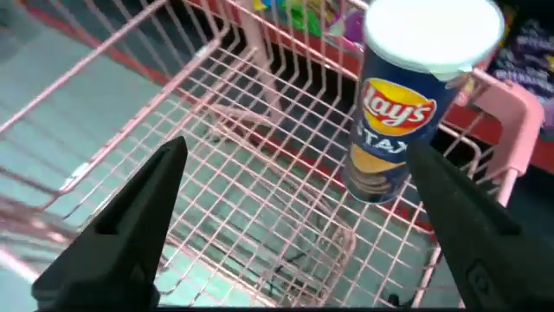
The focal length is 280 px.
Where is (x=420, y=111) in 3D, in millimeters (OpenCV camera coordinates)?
(89, -33, 176)

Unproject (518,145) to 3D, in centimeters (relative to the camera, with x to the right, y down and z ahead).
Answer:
(18.7, -1.5, 21.8)

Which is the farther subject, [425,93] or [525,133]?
[525,133]

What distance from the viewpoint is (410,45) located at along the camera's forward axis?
0.496ft

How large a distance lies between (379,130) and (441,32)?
2.85 inches

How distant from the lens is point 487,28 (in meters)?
0.150

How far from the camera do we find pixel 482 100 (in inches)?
9.96

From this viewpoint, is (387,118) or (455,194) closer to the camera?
(455,194)

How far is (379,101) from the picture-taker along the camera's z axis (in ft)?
0.601

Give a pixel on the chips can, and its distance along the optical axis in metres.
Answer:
[407,103], 0.172 metres

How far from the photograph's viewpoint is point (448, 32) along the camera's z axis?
15.2 cm

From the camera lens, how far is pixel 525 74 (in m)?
0.491

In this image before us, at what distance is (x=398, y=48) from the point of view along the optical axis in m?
0.151

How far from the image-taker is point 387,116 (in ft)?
0.619

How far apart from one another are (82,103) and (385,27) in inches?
50.82

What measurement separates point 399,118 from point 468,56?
0.169ft

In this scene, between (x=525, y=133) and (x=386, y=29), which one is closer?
(x=386, y=29)

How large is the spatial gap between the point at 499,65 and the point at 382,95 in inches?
19.16
